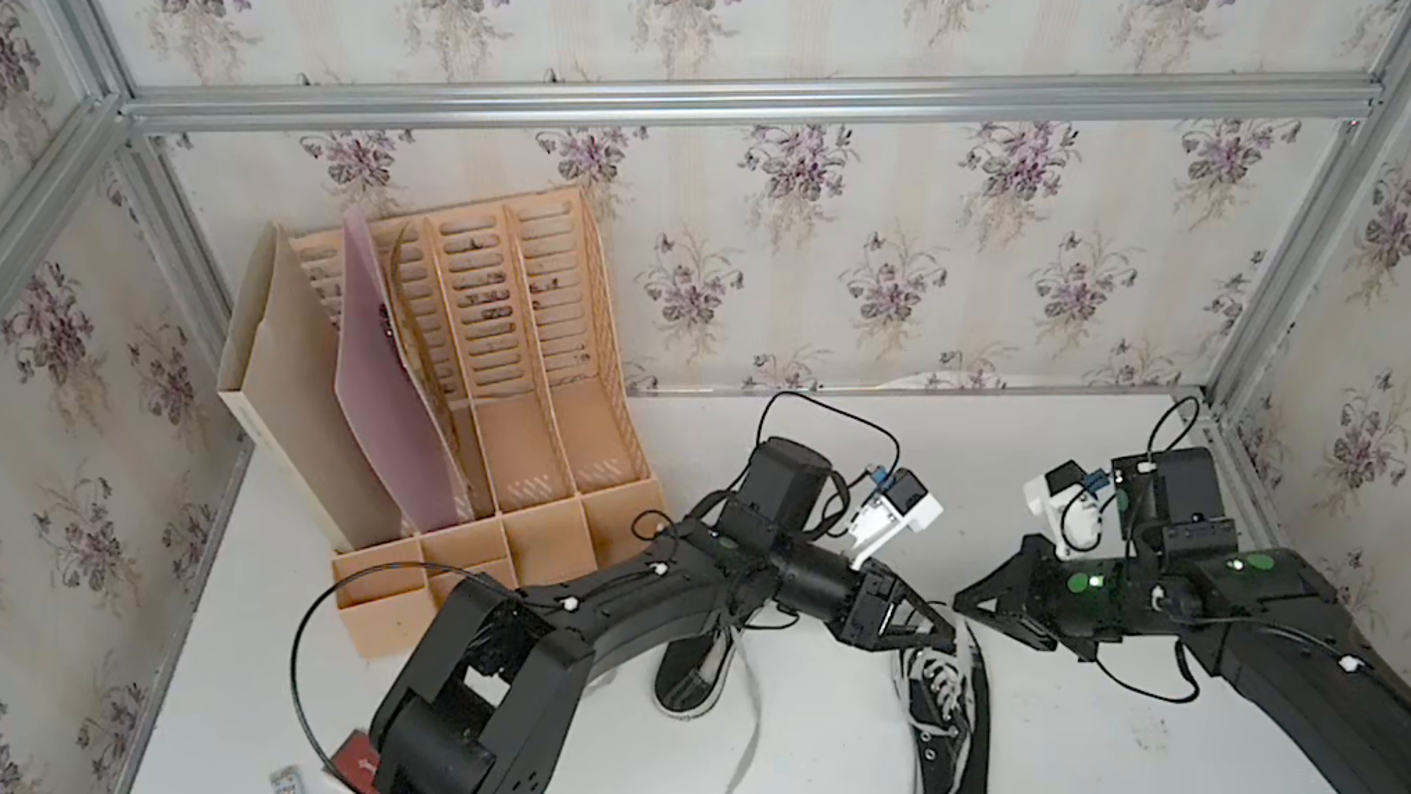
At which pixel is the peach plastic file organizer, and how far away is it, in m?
(504, 304), 1.115 m
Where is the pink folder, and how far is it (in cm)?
(403, 432), 100.9 cm
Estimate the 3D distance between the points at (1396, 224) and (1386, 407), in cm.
17.8
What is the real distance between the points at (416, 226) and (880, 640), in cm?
60.6
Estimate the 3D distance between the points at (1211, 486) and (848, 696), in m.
0.42
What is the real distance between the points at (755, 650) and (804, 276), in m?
0.43
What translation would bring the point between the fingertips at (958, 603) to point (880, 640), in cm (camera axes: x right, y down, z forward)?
-6.8, 2.8, -2.1
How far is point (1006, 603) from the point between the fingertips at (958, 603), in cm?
9.7
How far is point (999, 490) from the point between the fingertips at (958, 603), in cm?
9.9
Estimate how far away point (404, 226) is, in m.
0.99
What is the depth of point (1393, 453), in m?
1.00
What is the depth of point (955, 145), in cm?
103.8
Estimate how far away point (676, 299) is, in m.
1.17
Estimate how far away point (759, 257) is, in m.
1.13
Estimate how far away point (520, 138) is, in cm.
102.1
